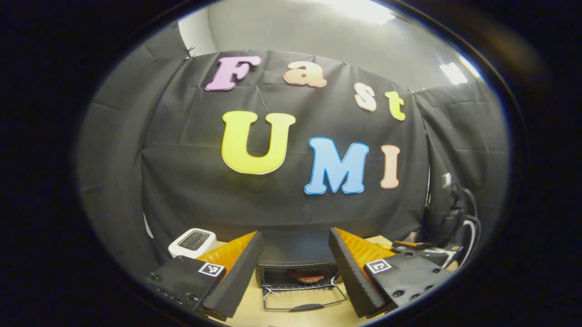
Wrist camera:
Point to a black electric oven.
(293, 261)
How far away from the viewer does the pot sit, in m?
not visible
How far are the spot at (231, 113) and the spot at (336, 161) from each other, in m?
0.593
